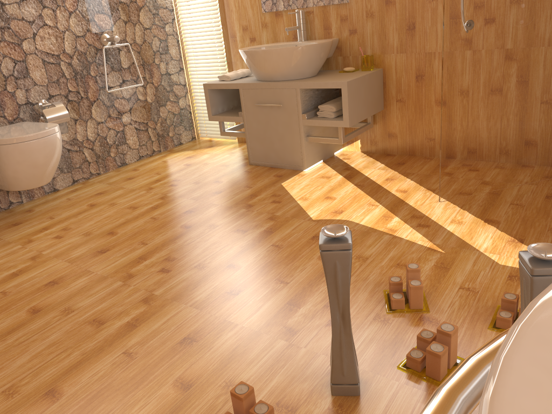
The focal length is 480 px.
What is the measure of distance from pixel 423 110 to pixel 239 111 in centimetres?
121

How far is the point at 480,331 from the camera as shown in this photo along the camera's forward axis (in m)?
1.48

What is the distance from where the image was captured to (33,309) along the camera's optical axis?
1.88 m

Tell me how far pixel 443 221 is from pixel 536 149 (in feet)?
2.19

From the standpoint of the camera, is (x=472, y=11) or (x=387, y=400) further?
(x=472, y=11)

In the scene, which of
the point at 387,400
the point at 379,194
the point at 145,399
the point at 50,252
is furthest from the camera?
the point at 379,194

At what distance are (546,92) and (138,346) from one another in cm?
215

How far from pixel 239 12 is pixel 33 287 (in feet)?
8.12

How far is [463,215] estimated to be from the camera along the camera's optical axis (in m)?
2.25

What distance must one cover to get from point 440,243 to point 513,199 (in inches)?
24.1

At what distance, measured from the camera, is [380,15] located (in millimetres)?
2971

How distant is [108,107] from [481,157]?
257 centimetres

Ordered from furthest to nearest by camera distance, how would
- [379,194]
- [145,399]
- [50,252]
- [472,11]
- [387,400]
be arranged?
1. [379,194]
2. [50,252]
3. [472,11]
4. [145,399]
5. [387,400]

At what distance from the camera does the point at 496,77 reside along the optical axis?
7.23 ft

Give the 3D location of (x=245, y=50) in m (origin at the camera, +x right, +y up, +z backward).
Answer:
(-0.19, 0.99, -3.04)

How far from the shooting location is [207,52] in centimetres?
387

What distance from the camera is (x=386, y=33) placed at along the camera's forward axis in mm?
2992

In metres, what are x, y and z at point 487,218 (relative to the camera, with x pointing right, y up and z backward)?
(0.97, -0.05, -2.20)

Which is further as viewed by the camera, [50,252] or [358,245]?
[50,252]

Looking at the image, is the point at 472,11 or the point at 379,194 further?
the point at 379,194

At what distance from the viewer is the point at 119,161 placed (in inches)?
144

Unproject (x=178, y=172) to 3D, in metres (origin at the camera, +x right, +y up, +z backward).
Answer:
(-0.70, 0.25, -3.42)

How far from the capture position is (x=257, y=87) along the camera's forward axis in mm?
3101
